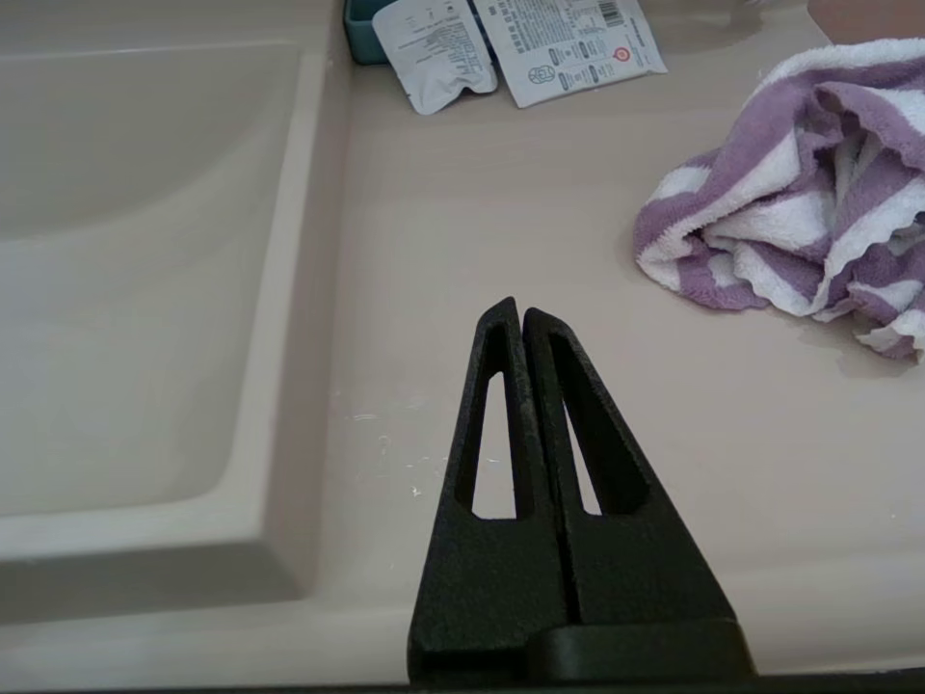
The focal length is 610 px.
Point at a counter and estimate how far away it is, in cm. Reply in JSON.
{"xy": [536, 287], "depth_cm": 31.4}
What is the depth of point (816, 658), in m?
0.212
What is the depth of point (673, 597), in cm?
7.0
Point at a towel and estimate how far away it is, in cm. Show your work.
Position in the image: (856, 194)
Opposite edges: (831, 319), (906, 38)
Apparent span = √((906 - 831)² + (319 - 38)²) = 291 px
Real span ≈ 13.4 cm
Distance from the camera = focal length · real span / apparent span = 610 · 13.4 / 291 = 28.1 cm
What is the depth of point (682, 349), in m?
0.291
